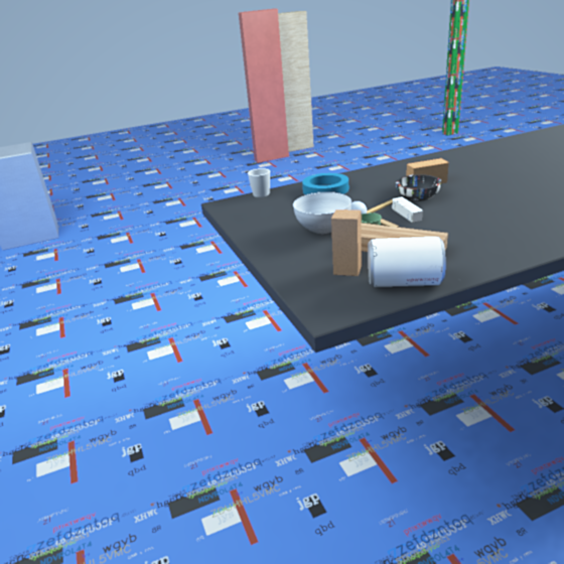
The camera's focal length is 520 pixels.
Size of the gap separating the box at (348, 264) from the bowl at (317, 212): 97 mm
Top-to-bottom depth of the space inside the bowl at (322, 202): 55 mm
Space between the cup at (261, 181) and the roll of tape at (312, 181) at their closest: 76 mm
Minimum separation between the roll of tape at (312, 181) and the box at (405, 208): 143 mm
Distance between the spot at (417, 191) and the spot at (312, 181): 267 mm
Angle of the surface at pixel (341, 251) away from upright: 0 degrees
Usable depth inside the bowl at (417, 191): 32 mm
